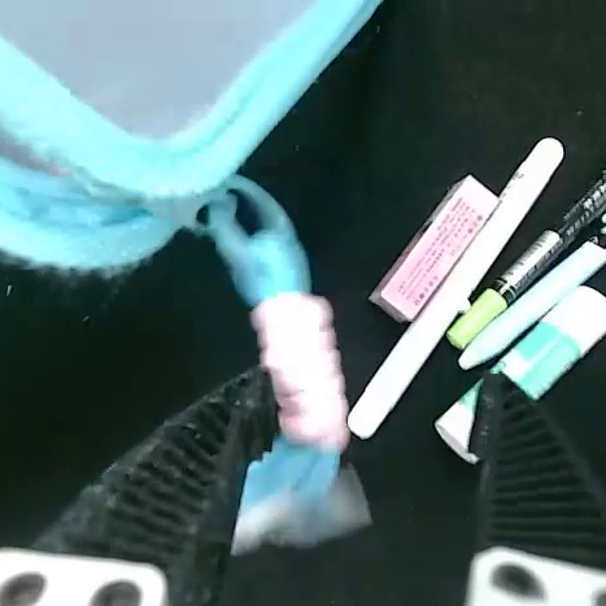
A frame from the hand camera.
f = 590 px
Before I do anything, I need to know how wide the pink eraser is. In metres, please.
0.018 meters.

Next, the distance between the white pen located at (461, 299) and the green marker located at (566, 235). In metres, please.
0.053 meters.

What is the distance between the camera and the teal-and-white tube in metres?
0.224 meters.

Estimate the distance between the camera and the white pen. In metres, please.
0.232 meters.

The pink eraser length in metres?
0.061 meters.

